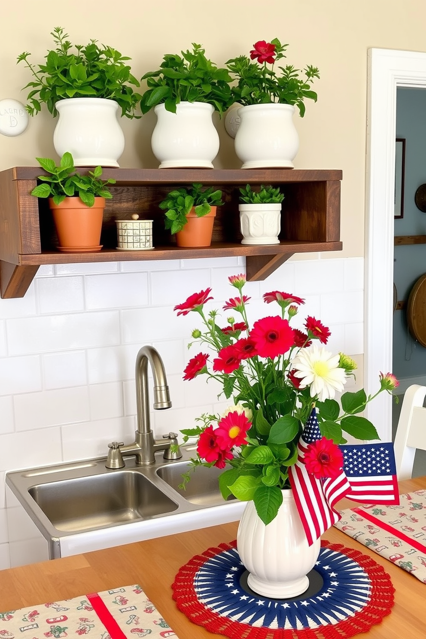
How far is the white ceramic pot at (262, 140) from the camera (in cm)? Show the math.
Endpoints: (266, 103), (266, 168)
Actual size ≈ 17.4 cm
Apparent size = 168 - 103 = 65 px
Focal length ≈ 690 px
Distance from the camera = focal length · actual size / apparent size = 690 · 17.4 / 65 = 184.7 cm
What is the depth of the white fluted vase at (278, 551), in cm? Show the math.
Endpoints: (282, 490), (282, 599)
Actual size ≈ 17.7 cm
Apparent size = 599 - 490 = 109 px
Distance from the camera = focal length · actual size / apparent size = 690 · 17.7 / 109 = 112.0 cm
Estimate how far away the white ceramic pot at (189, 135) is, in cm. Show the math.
Endpoints: (151, 137), (219, 138)
Actual size ≈ 17.5 cm
Apparent size = √((219 - 151)² + (138 - 137)²) = 68 px
Distance from the camera = focal length · actual size / apparent size = 690 · 17.5 / 68 = 177.6 cm
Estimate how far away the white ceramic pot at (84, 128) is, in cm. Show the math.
Endpoints: (53, 135), (123, 135)
Actual size ≈ 17.2 cm
Apparent size = 123 - 53 = 70 px
Distance from the camera = focal length · actual size / apparent size = 690 · 17.2 / 70 = 169.5 cm
